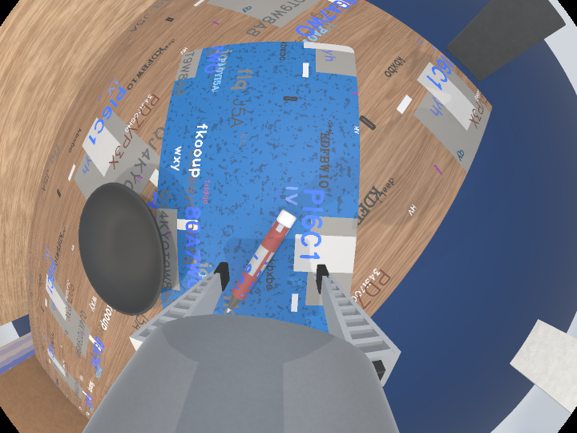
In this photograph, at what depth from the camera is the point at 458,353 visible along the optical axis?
2.672 ft

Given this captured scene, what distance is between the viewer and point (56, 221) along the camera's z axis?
215 mm

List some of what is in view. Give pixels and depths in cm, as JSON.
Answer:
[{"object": "bowl", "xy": [122, 249], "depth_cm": 20.6}, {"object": "marker", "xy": [261, 257], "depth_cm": 18.9}]

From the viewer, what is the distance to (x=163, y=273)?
171 mm

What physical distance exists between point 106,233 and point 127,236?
4.0 cm

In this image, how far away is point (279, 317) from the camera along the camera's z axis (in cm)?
20.7

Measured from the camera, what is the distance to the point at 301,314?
20.6cm

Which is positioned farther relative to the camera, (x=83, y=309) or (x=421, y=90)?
(x=83, y=309)

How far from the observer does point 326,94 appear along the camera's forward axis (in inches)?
7.66

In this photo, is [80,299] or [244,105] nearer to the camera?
[244,105]

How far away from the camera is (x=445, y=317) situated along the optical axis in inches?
31.76

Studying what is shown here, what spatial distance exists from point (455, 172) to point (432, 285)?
85.1 centimetres

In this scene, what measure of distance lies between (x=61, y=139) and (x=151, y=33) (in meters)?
0.242

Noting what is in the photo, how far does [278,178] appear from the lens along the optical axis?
200 millimetres

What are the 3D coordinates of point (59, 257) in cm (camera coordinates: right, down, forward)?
(-40.3, 7.3, 21.8)

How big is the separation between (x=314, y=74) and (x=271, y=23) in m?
0.102

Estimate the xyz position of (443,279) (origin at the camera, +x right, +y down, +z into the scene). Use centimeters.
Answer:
(73.0, 29.6, 79.8)
